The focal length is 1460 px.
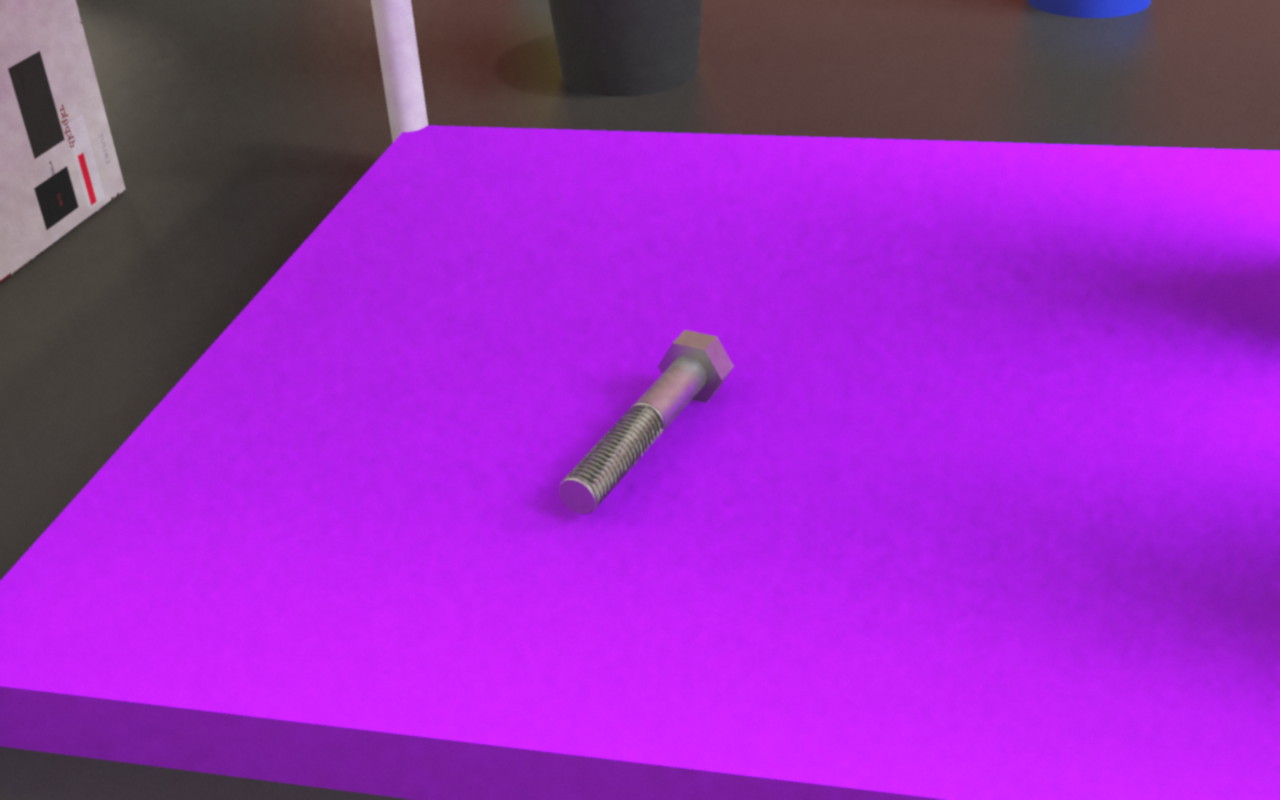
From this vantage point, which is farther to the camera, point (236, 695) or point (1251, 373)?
point (1251, 373)

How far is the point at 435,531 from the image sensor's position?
0.264 metres

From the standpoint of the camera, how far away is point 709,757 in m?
0.214

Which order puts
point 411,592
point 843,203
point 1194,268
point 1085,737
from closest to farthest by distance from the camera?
1. point 1085,737
2. point 411,592
3. point 1194,268
4. point 843,203

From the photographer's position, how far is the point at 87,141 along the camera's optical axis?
1.377 feet

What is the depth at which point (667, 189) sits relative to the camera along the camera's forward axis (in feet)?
1.264

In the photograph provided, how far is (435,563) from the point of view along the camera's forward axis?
25.6cm

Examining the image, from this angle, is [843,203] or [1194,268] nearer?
[1194,268]

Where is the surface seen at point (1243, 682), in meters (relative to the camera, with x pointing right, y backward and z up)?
(0.092, -0.221, -0.043)

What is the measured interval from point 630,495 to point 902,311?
0.290 feet

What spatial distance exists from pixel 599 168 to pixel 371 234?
67 millimetres

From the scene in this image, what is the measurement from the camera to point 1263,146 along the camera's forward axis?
1.388 feet

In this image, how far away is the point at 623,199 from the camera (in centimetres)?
38.2

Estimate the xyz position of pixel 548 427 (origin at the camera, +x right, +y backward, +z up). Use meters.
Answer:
(-0.018, -0.291, -0.005)

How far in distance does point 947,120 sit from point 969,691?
0.269m

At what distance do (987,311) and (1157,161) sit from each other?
0.318ft

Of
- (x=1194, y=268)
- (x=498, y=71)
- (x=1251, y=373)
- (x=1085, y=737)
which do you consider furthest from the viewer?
(x=498, y=71)

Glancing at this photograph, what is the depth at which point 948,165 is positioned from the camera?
38.9cm

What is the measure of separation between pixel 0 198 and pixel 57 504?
124 mm

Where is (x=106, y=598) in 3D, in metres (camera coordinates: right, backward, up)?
(-0.093, -0.253, -0.034)

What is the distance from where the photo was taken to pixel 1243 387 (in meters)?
0.290

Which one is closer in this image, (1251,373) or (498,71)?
(1251,373)
